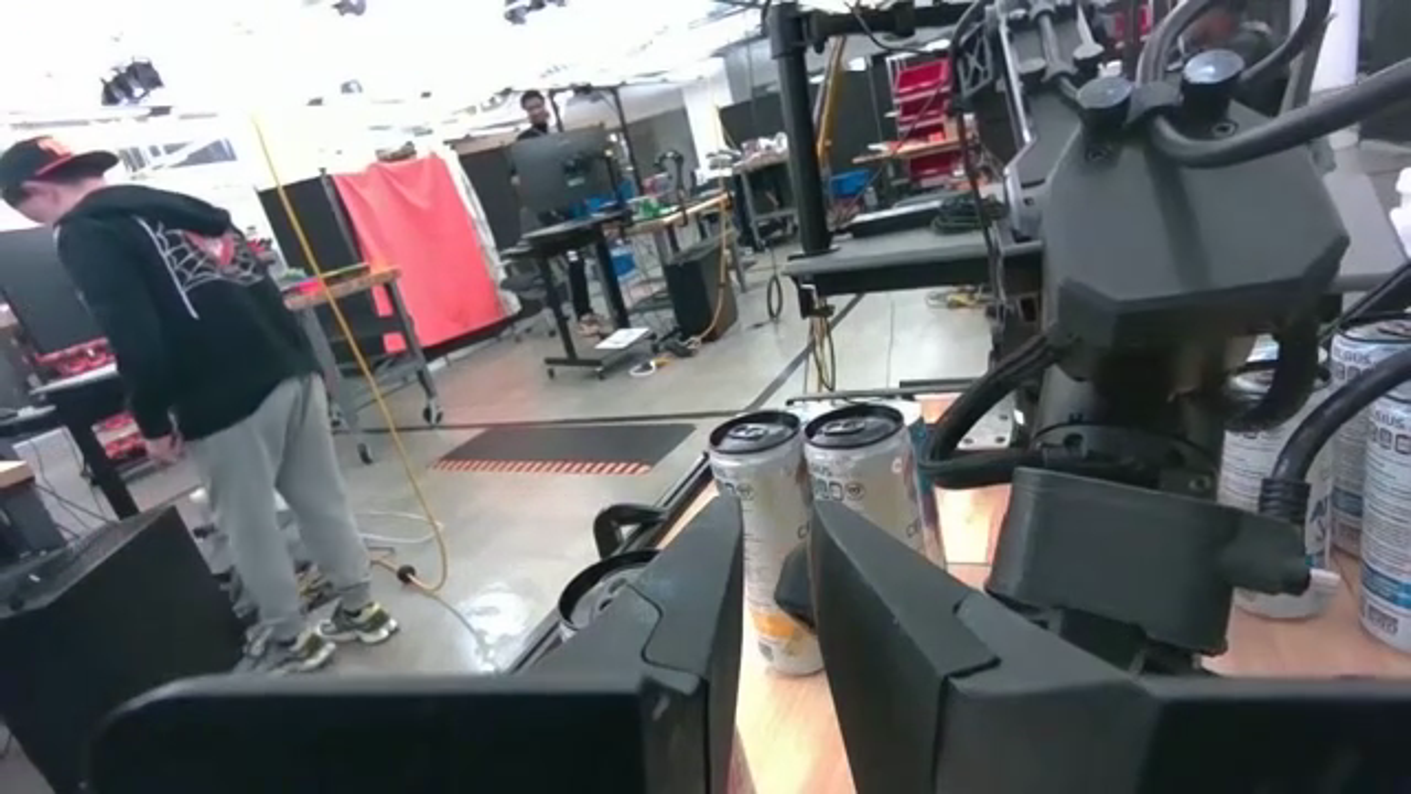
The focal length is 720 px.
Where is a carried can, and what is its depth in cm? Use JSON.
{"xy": [757, 442], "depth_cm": 40.1}
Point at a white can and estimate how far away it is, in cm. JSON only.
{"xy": [1363, 342], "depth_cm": 43.2}
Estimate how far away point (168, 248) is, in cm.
181.0
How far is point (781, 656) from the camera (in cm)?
43.5
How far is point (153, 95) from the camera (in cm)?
436.4
